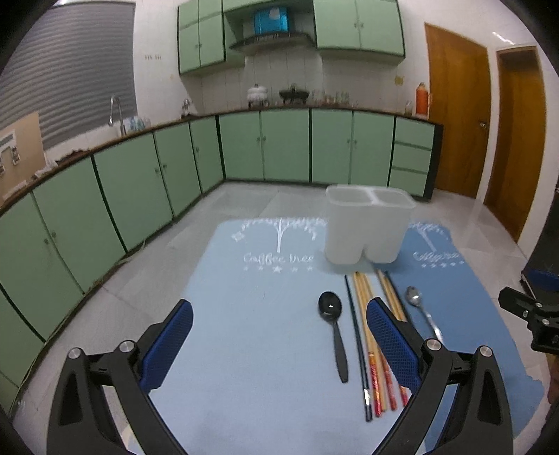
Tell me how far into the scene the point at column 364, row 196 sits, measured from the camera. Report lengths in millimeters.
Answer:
350 mm
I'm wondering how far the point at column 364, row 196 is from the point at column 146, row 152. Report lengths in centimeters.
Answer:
143.1 cm
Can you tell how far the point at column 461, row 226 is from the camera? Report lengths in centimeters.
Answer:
136.8 cm
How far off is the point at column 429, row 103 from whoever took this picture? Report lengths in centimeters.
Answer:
137.7 cm
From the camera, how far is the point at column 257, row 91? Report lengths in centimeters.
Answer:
187.6 cm
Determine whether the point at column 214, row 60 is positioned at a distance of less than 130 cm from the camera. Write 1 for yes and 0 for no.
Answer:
0
